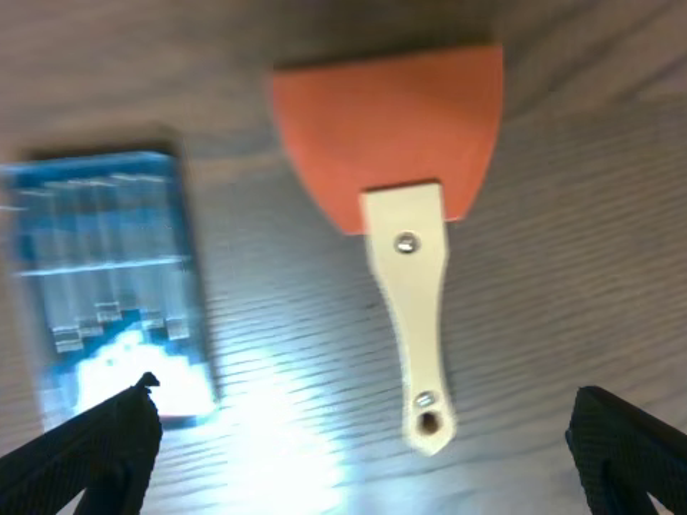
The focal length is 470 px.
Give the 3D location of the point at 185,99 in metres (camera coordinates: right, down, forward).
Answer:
(-0.069, -0.069, 0.204)

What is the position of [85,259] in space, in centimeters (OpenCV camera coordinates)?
(-11.9, 0.1, 21.8)

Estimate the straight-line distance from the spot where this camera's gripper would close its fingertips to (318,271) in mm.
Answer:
130

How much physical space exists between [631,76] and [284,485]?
26.1cm

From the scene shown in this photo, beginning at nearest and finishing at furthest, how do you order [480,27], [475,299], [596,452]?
1. [596,452]
2. [480,27]
3. [475,299]

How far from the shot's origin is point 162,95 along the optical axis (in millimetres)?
204

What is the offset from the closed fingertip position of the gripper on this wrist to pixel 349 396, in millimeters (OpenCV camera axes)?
(0, 36, 139)

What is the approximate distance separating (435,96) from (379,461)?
181 mm

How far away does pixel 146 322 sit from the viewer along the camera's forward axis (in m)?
0.224

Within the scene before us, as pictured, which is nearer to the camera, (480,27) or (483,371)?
(480,27)

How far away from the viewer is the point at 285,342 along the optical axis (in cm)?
22.7

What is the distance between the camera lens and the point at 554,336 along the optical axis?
0.749 ft

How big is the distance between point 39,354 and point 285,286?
0.123 metres

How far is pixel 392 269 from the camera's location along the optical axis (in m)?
0.207

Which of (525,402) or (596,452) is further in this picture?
(525,402)

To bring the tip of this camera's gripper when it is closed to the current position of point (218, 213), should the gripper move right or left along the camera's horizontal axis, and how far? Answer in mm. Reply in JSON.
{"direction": "left", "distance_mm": 60}

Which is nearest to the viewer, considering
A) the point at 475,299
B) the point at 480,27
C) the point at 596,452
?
the point at 596,452

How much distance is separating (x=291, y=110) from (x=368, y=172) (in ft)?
0.134

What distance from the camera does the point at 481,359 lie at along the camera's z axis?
0.230 meters

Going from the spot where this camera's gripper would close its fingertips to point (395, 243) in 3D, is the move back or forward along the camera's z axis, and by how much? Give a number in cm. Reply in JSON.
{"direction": "forward", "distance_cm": 10.8}

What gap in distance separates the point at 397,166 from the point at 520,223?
68 millimetres

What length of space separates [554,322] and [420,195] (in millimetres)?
98

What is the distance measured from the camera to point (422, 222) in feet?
0.658

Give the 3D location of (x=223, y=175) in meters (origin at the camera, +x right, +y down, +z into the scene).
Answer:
(-0.054, -0.037, 0.211)

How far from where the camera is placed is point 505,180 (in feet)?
0.697

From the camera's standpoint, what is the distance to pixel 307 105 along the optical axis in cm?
19.3

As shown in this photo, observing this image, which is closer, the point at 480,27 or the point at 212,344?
the point at 480,27
